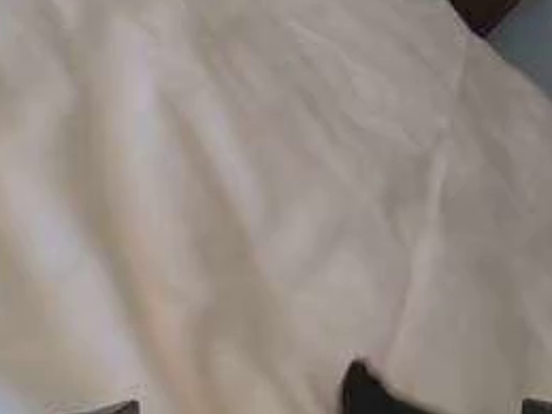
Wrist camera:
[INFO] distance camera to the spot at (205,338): 298 millimetres
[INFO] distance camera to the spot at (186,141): 400 millimetres
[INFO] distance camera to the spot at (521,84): 1280 millimetres
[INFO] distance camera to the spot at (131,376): 250 millimetres
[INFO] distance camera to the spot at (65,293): 264 millimetres
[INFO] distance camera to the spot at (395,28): 902 millimetres
